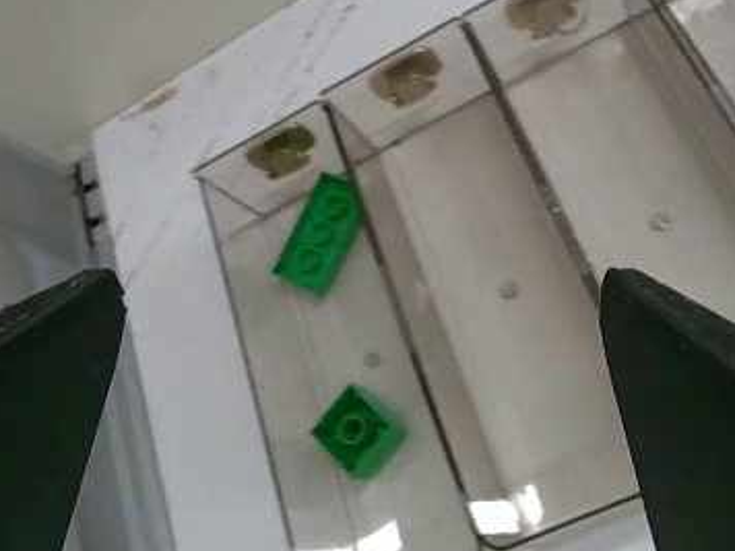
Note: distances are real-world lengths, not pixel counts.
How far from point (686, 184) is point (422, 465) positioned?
0.18 metres

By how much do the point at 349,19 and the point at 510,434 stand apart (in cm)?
26.7

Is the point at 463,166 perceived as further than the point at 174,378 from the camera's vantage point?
No

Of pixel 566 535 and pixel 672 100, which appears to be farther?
pixel 672 100

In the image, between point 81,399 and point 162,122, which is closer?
point 81,399

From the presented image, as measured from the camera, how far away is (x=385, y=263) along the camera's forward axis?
0.36 meters

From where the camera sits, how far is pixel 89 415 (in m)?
0.14

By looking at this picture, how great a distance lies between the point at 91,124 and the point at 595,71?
0.34 m

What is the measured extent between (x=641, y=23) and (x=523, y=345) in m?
0.18

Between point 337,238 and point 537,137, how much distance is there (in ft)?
0.39

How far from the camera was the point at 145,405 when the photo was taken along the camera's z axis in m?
0.48

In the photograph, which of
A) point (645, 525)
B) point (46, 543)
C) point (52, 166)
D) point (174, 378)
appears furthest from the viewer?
point (52, 166)

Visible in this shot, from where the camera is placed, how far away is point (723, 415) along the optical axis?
9.7 cm

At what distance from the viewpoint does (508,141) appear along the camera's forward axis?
419mm

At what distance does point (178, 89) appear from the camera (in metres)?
0.53

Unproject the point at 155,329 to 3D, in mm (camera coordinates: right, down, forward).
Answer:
(-124, 31, 482)

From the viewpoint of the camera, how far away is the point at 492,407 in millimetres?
384

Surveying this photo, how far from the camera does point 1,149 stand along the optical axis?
21.81 inches

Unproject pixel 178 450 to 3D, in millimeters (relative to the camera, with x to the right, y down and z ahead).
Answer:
(-102, 94, 451)

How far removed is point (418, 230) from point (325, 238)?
0.164 feet

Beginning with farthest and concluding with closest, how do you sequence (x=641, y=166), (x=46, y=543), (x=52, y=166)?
1. (x=52, y=166)
2. (x=641, y=166)
3. (x=46, y=543)

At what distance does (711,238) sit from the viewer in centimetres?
36.2

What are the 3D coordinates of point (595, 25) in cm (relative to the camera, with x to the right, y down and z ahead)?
(11.8, -12.9, 40.5)
